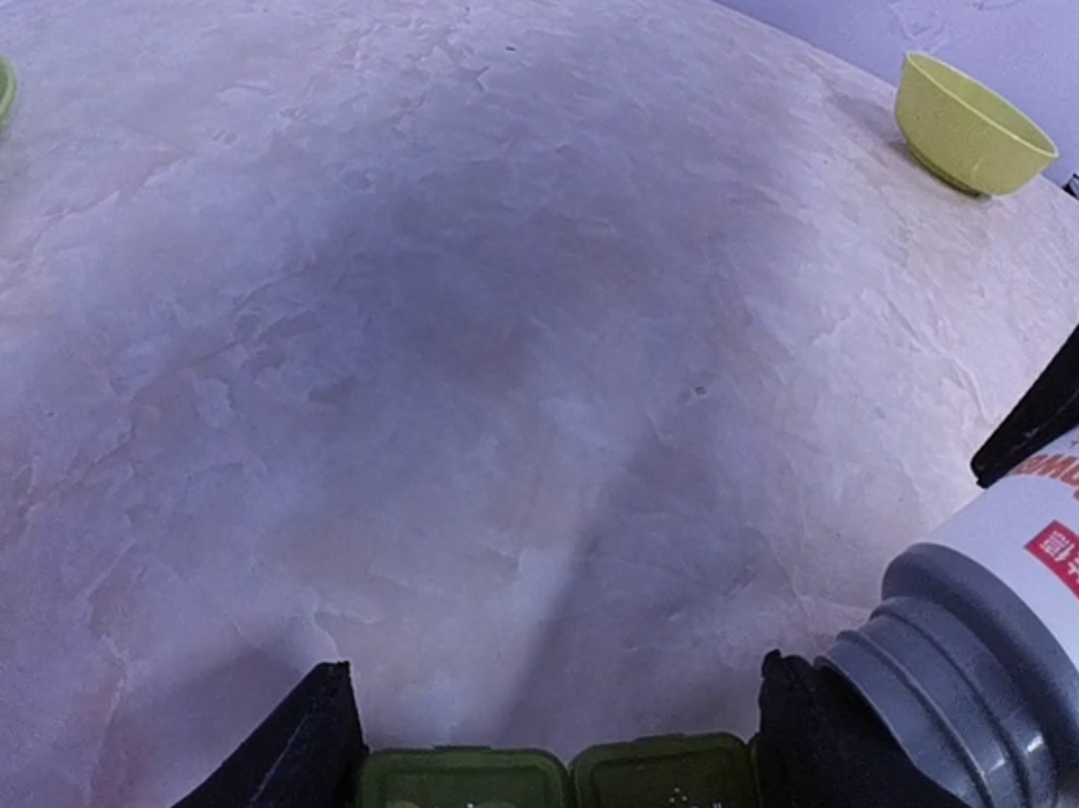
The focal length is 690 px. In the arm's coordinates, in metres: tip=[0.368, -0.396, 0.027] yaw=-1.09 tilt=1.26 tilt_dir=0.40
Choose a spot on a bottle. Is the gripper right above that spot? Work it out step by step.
Bottle: at (1008, 657)
Going straight down, the gripper lands at: (533, 727)
Gap right in the picture: about 0.042 m
Gap up in the picture: about -0.012 m, after correcting for the viewing angle (in raw pixels, the point is above the landing spot)
Picture right, in the arm's axes = (cos(yaw), sin(yaw)) = (cos(-1.09), sin(-1.09)) = (0.462, -0.887)
Picture up, in the arm's axes = (-sin(yaw), cos(yaw)) = (0.887, 0.462)
Move = gap right * picture right + gap up * picture up = 0.042 * (0.462, -0.887) + (-0.012) * (0.887, 0.462) = (0.009, -0.043) m
New position = tip + move = (0.368, -0.396) + (0.009, -0.043) = (0.377, -0.439) m
Distance to move = sqrt(0.009^2 + (-0.043)^2) = 0.044 m
Lined up (within 0.02 m)? 0.044 >= 0.02, so no
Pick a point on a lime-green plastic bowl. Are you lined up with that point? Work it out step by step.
Lime-green plastic bowl: at (965, 132)
Going straight down, the gripper lands at: (533, 727)
Gap right in the picture: about 0.229 m
Gap up in the picture: about 0.275 m
Picture right, in the arm's axes = (cos(yaw), sin(yaw)) = (cos(-1.09), sin(-1.09)) = (0.462, -0.887)
Picture up, in the arm's axes = (-sin(yaw), cos(yaw)) = (0.887, 0.462)
Move = gap right * picture right + gap up * picture up = 0.229 * (0.462, -0.887) + 0.275 * (0.887, 0.462) = (0.350, -0.076) m
New position = tip + move = (0.368, -0.396) + (0.350, -0.076) = (0.718, -0.472) m
Distance to move = sqrt(0.350^2 + (-0.076)^2) = 0.358 m
Lined up (within 0.02 m)? 0.358 >= 0.02, so no
